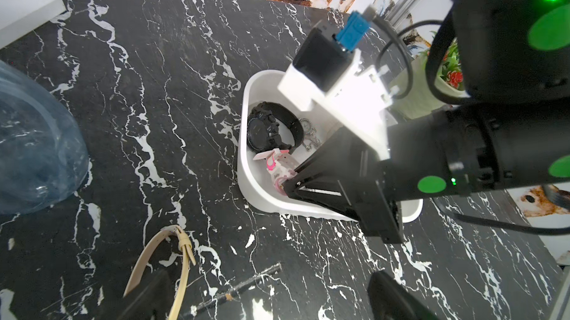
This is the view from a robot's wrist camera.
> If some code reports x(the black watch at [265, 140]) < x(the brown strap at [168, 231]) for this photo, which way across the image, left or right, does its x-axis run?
left
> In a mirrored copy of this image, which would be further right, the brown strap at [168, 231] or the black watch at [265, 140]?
the brown strap
